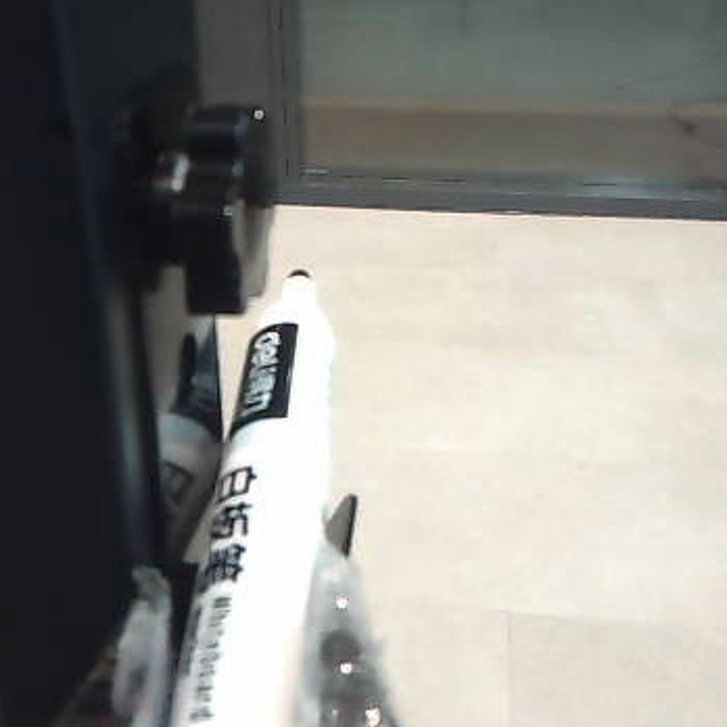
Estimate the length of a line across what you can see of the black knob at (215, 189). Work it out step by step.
True size ≈ 2.2 cm
Endpoints: (215, 107), (215, 312)
Apparent size = 312 − 107 = 205 px
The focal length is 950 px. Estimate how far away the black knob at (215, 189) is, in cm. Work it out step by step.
Depth = focal length × true size ÷ apparent size = 950 × 2.2 ÷ 205 = 10.2 cm
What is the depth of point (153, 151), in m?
0.099
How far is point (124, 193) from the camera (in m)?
0.093
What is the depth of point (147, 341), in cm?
10.1
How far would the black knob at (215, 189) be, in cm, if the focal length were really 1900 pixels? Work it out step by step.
Depth = focal length × true size ÷ apparent size = 1900 × 2.2 ÷ 205 = 20.4 cm
